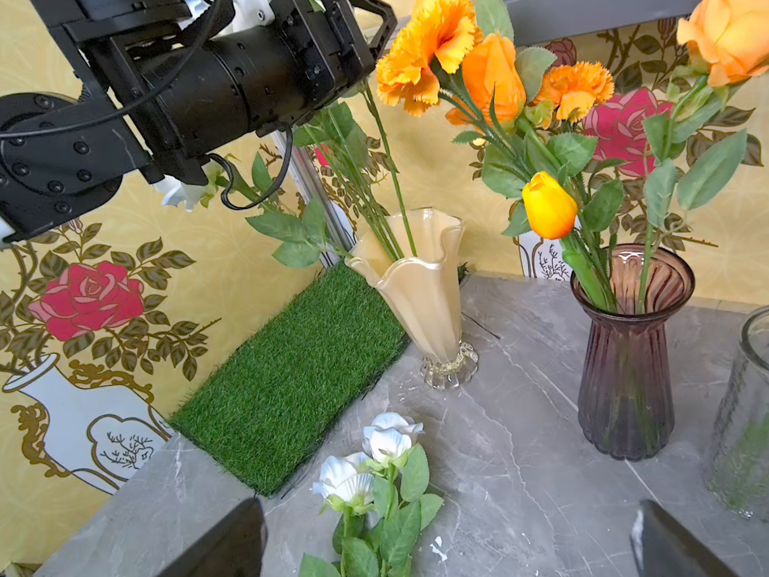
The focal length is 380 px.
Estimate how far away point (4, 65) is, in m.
0.469
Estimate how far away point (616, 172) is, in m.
0.537
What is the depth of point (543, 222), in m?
0.262
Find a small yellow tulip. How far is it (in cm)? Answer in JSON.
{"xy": [548, 202], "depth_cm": 25.5}
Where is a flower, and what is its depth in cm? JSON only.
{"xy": [92, 300], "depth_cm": 57.5}
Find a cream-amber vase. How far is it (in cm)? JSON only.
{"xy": [416, 283], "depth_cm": 43.4}
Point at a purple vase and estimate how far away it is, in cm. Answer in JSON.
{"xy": [623, 404], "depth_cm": 37.2}
